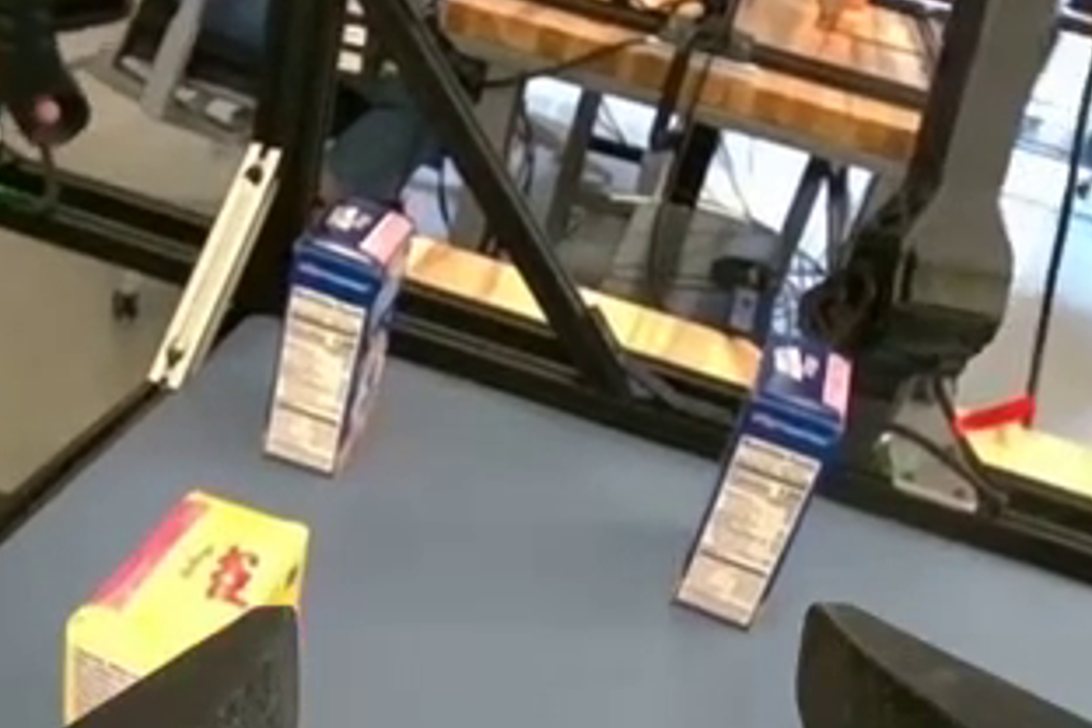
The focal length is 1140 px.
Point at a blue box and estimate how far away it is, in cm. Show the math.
Location: (348, 264)
Endpoints: (304, 464), (363, 201)
Span in the image = √((363 − 304)² + (464 − 201)²) = 270 px
Physical span ≈ 13.1 cm
Distance from the camera = focal length × physical span ÷ span in the image = 1140 × 13.1 ÷ 270 = 55.3 cm
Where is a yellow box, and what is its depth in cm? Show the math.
Location: (215, 565)
Endpoints: (68, 640), (294, 521)
Span in the image = √((294 − 68)² + (640 − 521)²) = 255 px
Physical span ≈ 7.3 cm
Distance from the camera = focal length × physical span ÷ span in the image = 1140 × 7.3 ÷ 255 = 32.6 cm
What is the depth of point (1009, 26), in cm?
56.3
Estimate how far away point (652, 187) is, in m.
2.635
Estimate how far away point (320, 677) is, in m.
0.461
